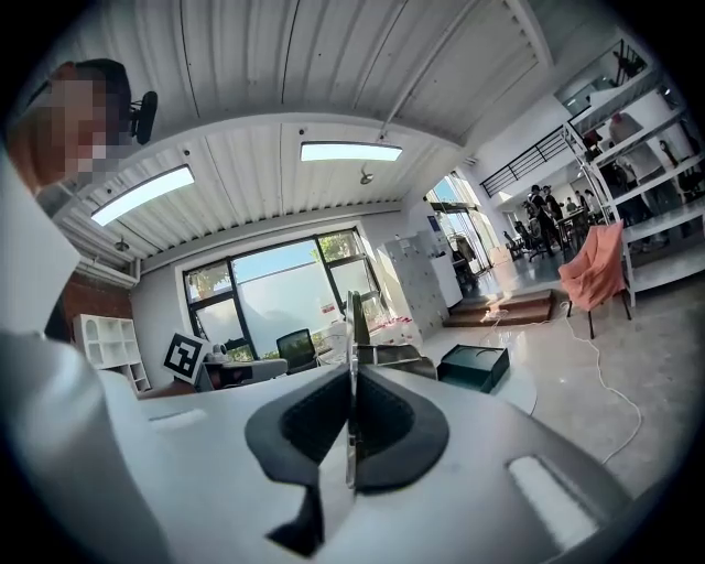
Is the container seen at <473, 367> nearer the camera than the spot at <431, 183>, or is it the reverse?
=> The container seen at <473, 367>
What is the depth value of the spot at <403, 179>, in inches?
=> Roughly 108.5 inches
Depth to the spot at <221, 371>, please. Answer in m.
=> Roughly 0.180 metres
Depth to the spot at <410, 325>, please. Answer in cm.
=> Roughly 250.7 centimetres
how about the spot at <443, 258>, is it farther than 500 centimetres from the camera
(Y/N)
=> N
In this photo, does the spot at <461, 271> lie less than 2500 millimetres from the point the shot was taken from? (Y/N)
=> N
